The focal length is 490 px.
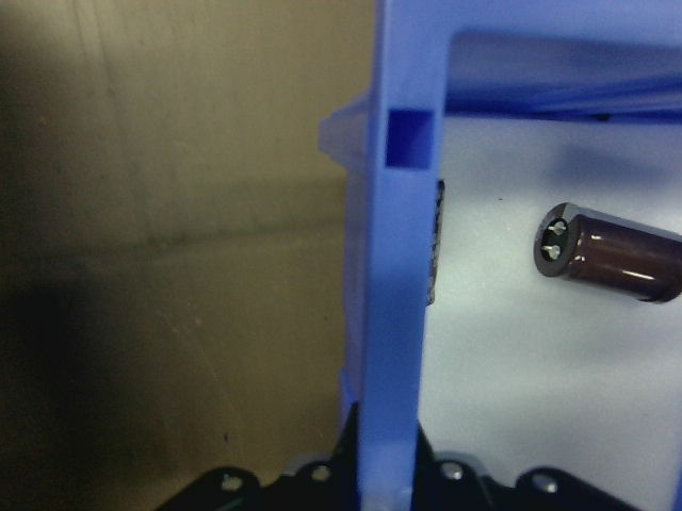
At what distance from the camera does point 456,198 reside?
0.203 m

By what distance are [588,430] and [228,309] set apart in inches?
8.15

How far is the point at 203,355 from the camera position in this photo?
30.9cm

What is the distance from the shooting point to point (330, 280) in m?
0.309

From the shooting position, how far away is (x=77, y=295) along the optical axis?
0.954 ft

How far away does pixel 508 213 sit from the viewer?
0.206 metres

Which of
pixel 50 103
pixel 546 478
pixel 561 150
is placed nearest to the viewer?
pixel 546 478

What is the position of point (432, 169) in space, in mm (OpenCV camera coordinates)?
(16, -16, 92)

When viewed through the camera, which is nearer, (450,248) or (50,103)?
(450,248)

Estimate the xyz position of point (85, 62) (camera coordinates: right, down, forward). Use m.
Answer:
(-0.140, -0.104, 0.265)

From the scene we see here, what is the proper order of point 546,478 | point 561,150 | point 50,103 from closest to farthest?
point 546,478
point 561,150
point 50,103

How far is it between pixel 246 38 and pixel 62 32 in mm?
96

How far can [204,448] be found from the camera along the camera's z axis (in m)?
0.323

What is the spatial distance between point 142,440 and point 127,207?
0.493 ft

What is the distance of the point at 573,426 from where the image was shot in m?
0.233

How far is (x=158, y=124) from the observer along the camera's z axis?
27.7 centimetres

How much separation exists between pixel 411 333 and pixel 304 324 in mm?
218

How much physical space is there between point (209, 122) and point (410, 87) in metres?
0.216

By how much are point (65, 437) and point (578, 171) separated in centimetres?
32.8

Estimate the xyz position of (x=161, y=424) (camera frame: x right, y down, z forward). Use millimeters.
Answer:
(-118, 109, 315)

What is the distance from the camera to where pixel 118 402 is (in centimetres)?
30.9

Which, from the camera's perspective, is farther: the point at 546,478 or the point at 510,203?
the point at 510,203

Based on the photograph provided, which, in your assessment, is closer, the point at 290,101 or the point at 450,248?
the point at 450,248
